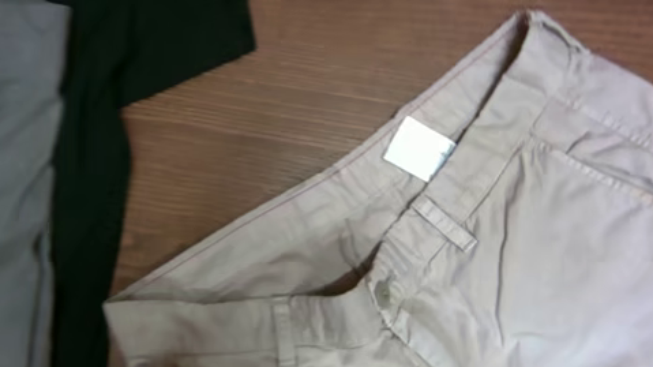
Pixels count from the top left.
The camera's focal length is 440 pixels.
**Question:** Let's figure out how wide the white label near x=421, y=148 is. Use inches. Digits only.
**Answer:** 1.7

